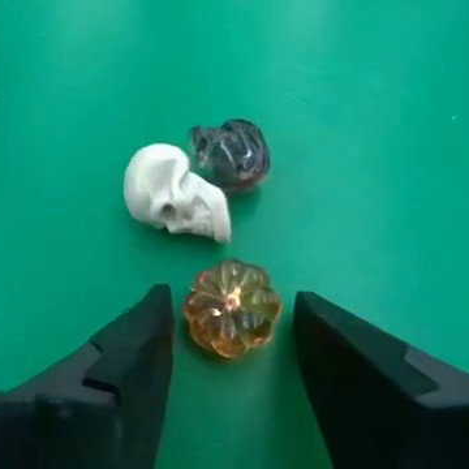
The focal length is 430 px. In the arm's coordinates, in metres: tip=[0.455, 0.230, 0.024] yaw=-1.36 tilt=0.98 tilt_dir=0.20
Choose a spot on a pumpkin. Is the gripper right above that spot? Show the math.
Pumpkin: pixel (232, 309)
Where the gripper would land: (237, 308)
Error right in the picture ≈ -0.003 m
Error up in the picture ≈ -0.003 m
Picture right, in the arm's axes = (cos(yaw), sin(yaw)) = (cos(-1.36), sin(-1.36)) = (0.209, -0.978)
Picture up, in the arm's axes = (-sin(yaw), cos(yaw)) = (0.978, 0.209)
Move = error right × picture right + error up × picture up = -0.003 × (0.209, -0.978) + (-0.003) × (0.978, 0.209) = (-0.004, 0.002) m
Goal = tip + move = (0.455, 0.230) + (-0.004, 0.002) = (0.451, 0.232) m
Length of the move = √((-0.004)² + 0.002²) = 0.004 m
Lined up (within 0.02 m)? 0.004 < 0.02, so yes
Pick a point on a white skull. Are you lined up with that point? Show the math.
White skull: pixel (171, 193)
Where the gripper would land: (237, 308)
Error right in the picture ≈ -0.018 m
Error up in the picture ≈ 0.025 m
Picture right, in the arm's axes = (cos(yaw), sin(yaw)) = (cos(-1.36), sin(-1.36)) = (0.209, -0.978)
Picture up, in the arm's axes = (-sin(yaw), cos(yaw)) = (0.978, 0.209)
Move = error right × picture right + error up × picture up = -0.018 × (0.209, -0.978) + 0.025 × (0.978, 0.209) = (0.021, 0.023) m
Goal = tip + move = (0.455, 0.230) + (0.021, 0.023) = (0.476, 0.253) m
Length of the move = √(0.021² + 0.023²) = 0.031 m
Lined up (within 0.02 m)? 0.031 ≥ 0.02, so no
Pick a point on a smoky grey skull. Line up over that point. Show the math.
Smoky grey skull: pixel (229, 149)
Where the gripper would land: (237, 308)
Error right in the picture ≈ -0.002 m
Error up in the picture ≈ 0.038 m
Picture right, in the arm's axes = (cos(yaw), sin(yaw)) = (cos(-1.36), sin(-1.36)) = (0.209, -0.978)
Picture up, in the arm's axes = (-sin(yaw), cos(yaw)) = (0.978, 0.209)
Move = error right × picture right + error up × picture up = -0.002 × (0.209, -0.978) + 0.038 × (0.978, 0.209) = (0.037, 0.010) m
Goal = tip + move = (0.455, 0.230) + (0.037, 0.010) = (0.492, 0.240) m
Length of the move = √(0.037² + 0.010²) = 0.038 m
Lined up to begin with (within 0.02 m)? 0.038 ≥ 0.02, so no
